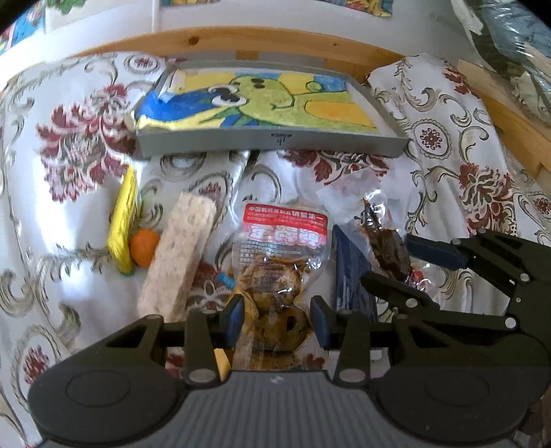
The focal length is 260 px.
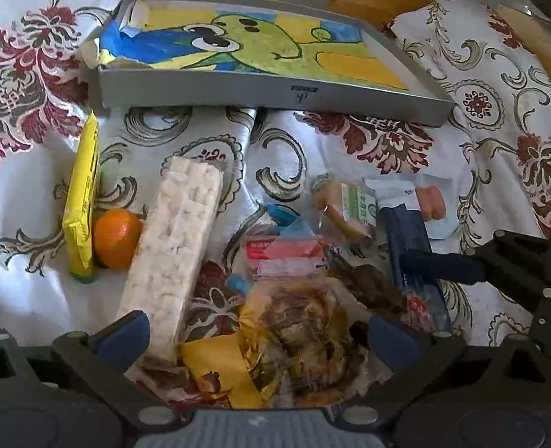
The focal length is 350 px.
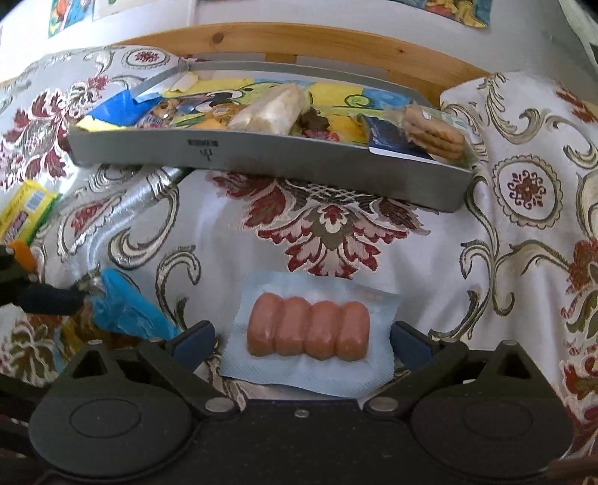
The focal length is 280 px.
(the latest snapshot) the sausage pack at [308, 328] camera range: 135 millimetres.
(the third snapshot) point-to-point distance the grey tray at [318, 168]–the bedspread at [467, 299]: 121 millimetres.
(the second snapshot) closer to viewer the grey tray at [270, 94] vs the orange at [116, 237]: The orange.
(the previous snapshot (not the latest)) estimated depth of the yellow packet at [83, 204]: 167 millimetres.
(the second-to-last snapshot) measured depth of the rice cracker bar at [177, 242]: 189 millimetres.
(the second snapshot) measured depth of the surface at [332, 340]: 173 millimetres.
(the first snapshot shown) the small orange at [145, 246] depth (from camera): 213 millimetres.
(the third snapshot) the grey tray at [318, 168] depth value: 171 millimetres.
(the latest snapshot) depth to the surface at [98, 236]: 150 millimetres.
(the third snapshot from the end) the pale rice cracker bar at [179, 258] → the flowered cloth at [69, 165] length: 196 millimetres.
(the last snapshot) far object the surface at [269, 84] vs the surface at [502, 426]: The surface at [269, 84].
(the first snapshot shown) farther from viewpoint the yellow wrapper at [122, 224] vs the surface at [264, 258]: The yellow wrapper at [122, 224].
